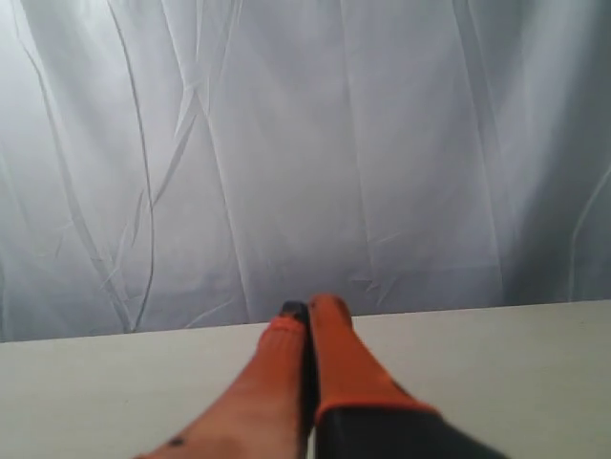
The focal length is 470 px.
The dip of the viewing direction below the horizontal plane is 18 deg.
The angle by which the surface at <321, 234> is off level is 90 deg.
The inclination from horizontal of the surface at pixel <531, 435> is 0 deg.
